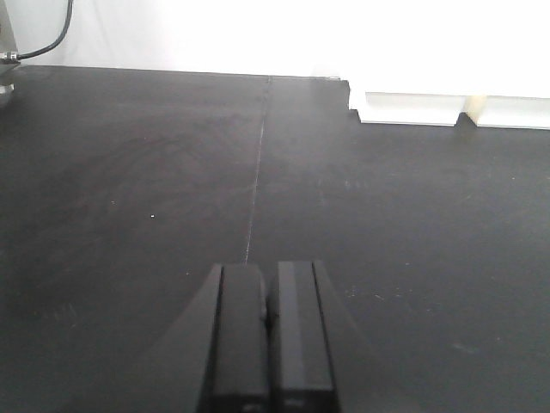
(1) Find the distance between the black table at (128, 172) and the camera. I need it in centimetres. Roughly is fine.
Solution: 46 cm.
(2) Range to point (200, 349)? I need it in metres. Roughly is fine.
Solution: 0.08 m.
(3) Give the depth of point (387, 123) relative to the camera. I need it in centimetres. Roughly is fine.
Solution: 59 cm.
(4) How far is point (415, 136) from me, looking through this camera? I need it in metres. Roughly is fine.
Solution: 0.56 m.
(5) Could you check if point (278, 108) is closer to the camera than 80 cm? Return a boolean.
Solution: True
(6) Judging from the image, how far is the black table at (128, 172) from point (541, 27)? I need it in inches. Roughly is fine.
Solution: 27 in.
